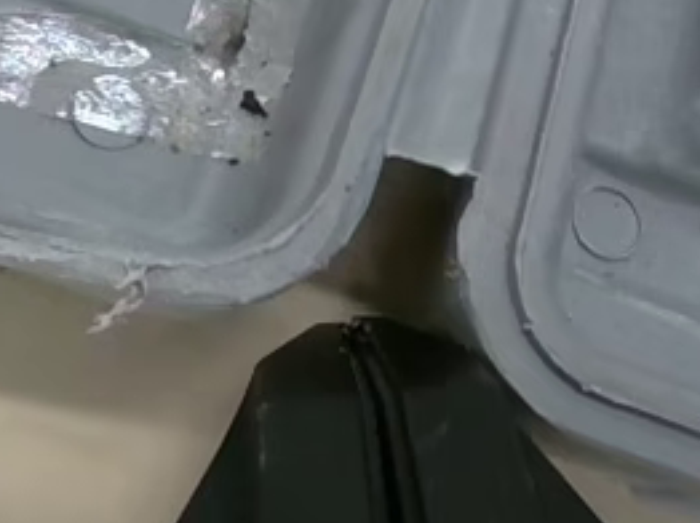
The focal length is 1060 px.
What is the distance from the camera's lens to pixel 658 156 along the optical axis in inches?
4.00

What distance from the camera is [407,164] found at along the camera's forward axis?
0.09 m

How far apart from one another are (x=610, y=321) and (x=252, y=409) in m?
0.03

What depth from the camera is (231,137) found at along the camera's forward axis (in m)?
0.10

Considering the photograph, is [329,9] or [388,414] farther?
[329,9]

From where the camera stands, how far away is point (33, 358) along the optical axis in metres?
0.09

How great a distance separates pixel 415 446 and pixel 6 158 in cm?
4.6

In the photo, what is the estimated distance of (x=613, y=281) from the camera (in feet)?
0.32

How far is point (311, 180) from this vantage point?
93 mm

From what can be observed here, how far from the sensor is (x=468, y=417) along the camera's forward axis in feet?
0.25

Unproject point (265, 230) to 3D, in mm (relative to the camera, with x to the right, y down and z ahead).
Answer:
(-7, -3, 88)

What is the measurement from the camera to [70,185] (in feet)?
0.30

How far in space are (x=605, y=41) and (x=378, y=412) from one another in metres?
0.05

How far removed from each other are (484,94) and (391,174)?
1.2 centimetres

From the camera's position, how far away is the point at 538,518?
0.224 ft

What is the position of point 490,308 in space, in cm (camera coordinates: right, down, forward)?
(1.2, 0.4, 8.9)

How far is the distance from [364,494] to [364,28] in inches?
1.92

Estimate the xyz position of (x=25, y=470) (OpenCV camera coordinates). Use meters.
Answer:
(-0.029, 0.018, 0.091)

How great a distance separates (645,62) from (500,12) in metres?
0.01
